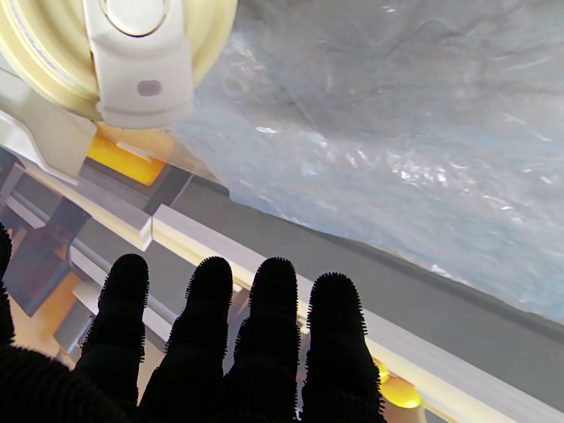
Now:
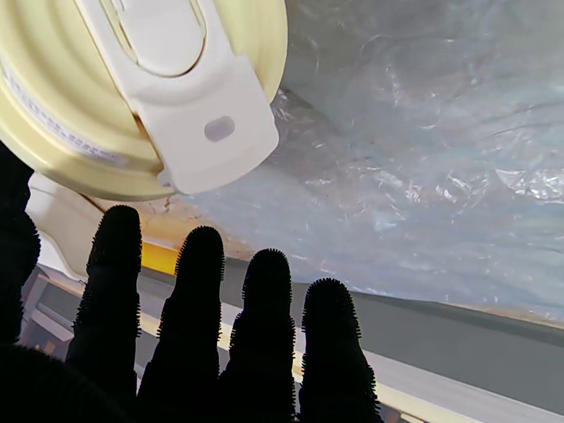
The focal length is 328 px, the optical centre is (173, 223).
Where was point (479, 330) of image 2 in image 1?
[374, 272]
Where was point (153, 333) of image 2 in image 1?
[116, 232]
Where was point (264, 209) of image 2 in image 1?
[224, 141]
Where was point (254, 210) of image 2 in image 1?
[216, 140]
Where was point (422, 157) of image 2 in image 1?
[337, 128]
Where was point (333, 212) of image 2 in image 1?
[277, 156]
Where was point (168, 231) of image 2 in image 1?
[143, 140]
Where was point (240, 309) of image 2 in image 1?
[194, 224]
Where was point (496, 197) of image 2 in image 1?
[385, 170]
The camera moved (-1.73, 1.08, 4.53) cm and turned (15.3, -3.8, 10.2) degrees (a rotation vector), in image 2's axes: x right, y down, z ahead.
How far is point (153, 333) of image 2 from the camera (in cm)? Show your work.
In image 1: (116, 232)
Lens distortion: small
Corrected for the turn = (116, 232) rotated by (-15.3, 3.8, -10.2) degrees = (147, 330)
Parallax in x = 147 − 153 = -6 px, too small to triangulate
Depth by eye ≈ 60.1 cm
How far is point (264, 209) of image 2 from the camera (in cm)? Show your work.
In image 1: (224, 141)
Lens distortion: small
Corrected for the turn = (224, 141) rotated by (-15.3, 3.8, -10.2) degrees = (237, 220)
Parallax in x = 237 − 264 = -27 px
Pixels from centre = 237 − 173 = 64 px
Depth = (focal length × move right − pixels from centre × move ahead) / parallax = (328 × (-1.73) − 64 × 4.53) / (-27) = (-567.44 − 289.92) / (-27) = -857.36 / (-27) = 31.8 cm
